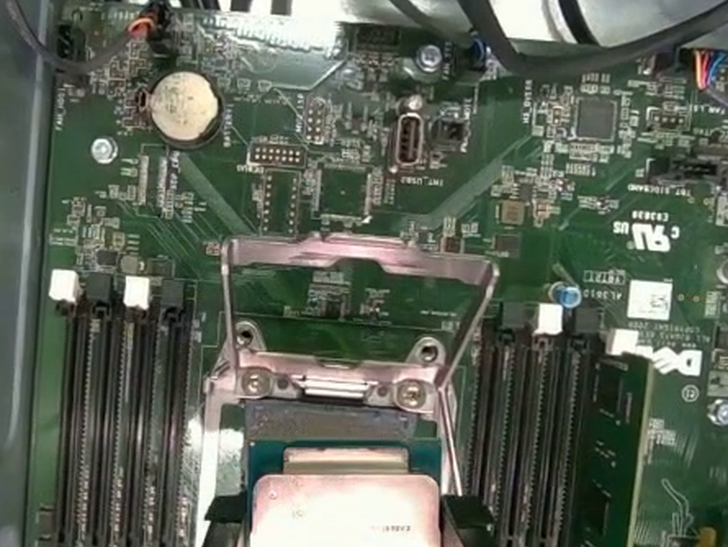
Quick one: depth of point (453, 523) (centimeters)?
13.3 cm
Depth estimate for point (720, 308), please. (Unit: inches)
8.2 in
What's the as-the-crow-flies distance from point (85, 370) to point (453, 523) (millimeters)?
118 mm
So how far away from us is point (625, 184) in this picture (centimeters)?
20.4 cm
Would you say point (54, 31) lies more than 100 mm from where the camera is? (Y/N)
Y
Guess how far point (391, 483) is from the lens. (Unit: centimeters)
14.4 cm
